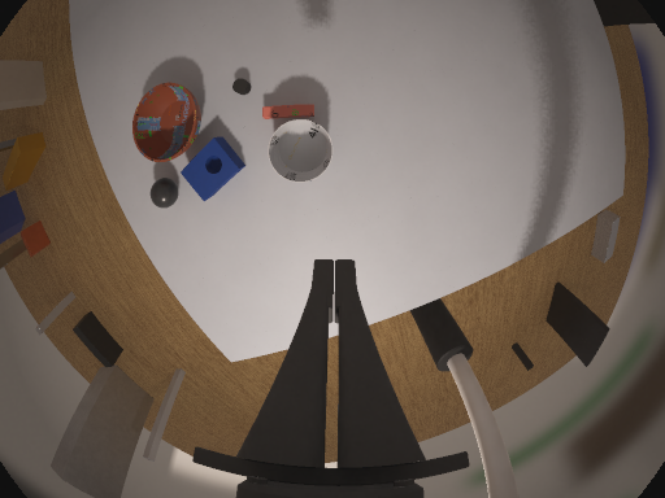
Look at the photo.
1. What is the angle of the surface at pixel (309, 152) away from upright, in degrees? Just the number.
90
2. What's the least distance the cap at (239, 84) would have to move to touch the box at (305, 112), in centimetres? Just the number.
3.0
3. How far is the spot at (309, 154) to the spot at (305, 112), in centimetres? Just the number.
5.2
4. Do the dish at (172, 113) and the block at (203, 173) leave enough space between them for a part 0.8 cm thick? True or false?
true
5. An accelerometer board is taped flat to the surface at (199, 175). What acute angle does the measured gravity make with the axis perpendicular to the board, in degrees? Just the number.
1
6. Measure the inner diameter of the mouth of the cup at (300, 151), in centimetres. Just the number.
6.1
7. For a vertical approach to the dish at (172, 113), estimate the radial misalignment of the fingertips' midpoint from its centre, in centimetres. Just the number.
21.1
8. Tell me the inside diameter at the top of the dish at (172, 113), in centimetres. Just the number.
8.8
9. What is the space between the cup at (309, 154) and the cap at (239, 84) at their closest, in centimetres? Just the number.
6.7
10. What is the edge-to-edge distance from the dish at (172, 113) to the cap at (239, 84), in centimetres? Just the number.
4.3
